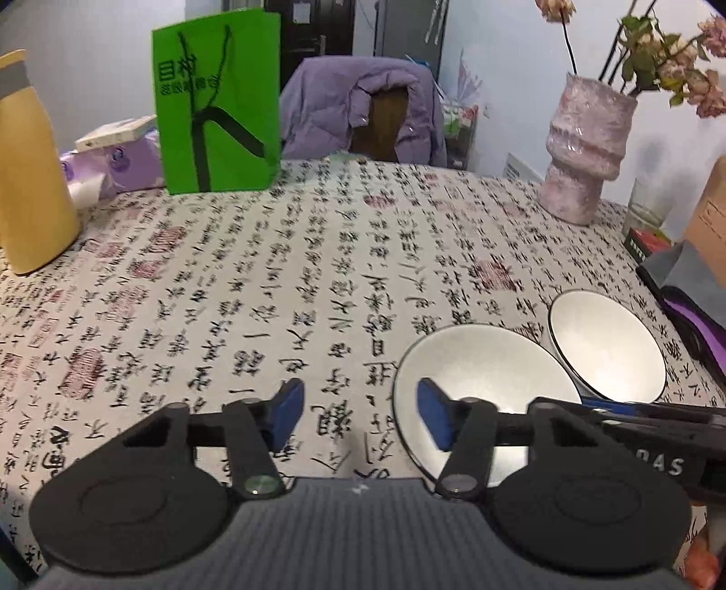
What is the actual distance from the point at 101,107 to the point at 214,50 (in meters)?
2.867

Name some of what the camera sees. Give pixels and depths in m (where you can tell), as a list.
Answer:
- cardboard box [713, 218]
- pink vase [586, 150]: 0.390 m
- green paper bag [218, 105]: 0.380 m
- calligraphy-print tablecloth [272, 272]: 0.328 m
- purple jacket [363, 109]: 0.976 m
- yellow thermos jug [32, 182]

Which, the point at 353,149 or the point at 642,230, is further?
the point at 353,149

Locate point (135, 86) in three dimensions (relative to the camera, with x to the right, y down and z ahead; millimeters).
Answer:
(-1815, -1729, 1853)

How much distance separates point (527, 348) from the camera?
0.195m

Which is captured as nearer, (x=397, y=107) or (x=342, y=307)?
(x=342, y=307)

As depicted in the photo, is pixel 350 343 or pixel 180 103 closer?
pixel 350 343

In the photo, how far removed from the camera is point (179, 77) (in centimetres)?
34.4

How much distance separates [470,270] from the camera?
1.153 ft

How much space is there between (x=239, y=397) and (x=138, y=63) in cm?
297.4

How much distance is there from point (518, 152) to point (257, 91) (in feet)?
4.263

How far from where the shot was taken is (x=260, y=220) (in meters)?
0.404

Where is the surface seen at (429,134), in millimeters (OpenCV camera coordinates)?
(227, -562, 1023)

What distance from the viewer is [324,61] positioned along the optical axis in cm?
90.9

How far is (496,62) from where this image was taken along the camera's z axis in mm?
1375

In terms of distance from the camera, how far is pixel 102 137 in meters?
0.381

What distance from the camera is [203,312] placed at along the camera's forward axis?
28.1 centimetres

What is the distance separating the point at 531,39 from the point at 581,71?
1.478ft
